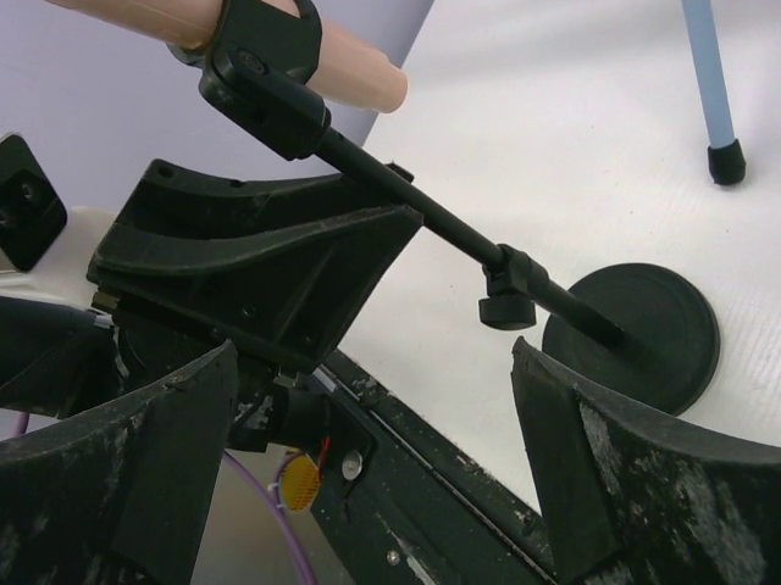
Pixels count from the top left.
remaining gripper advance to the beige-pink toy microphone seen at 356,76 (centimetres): 13
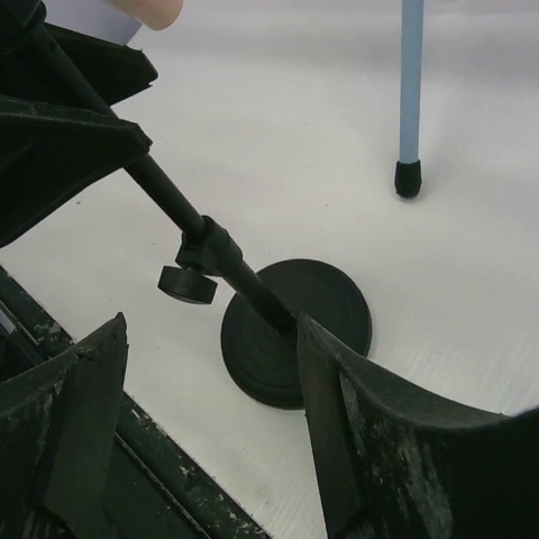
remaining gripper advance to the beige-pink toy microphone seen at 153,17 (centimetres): 14
